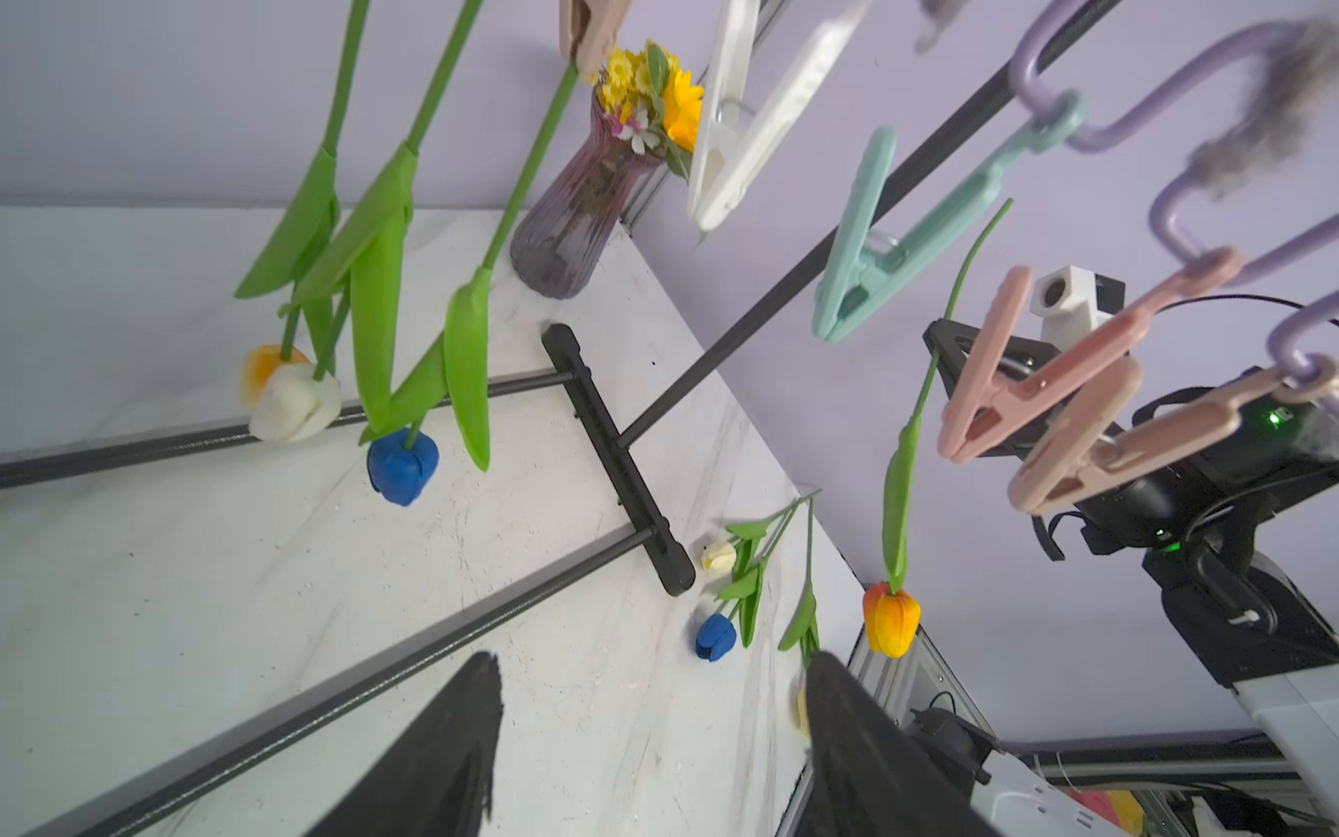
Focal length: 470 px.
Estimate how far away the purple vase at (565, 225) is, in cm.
54.7
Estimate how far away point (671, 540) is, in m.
0.50
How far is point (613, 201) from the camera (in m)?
0.53
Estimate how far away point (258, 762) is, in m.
0.27
